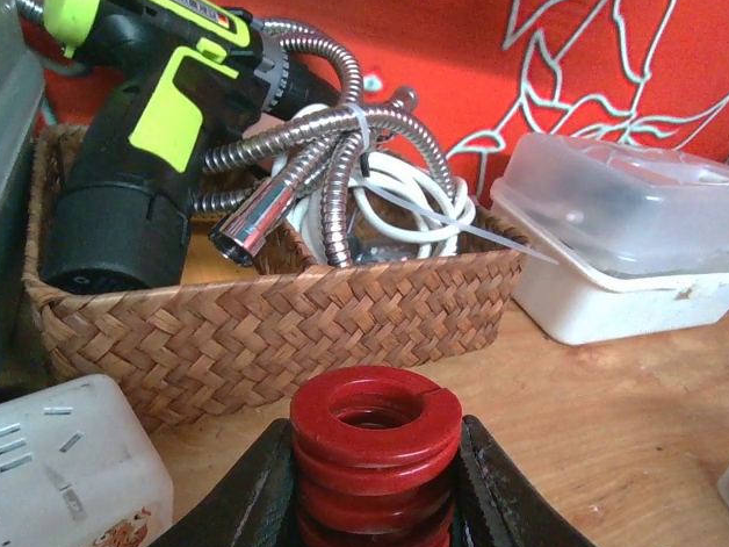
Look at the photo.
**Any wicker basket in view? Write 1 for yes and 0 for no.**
1

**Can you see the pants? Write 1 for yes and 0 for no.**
0

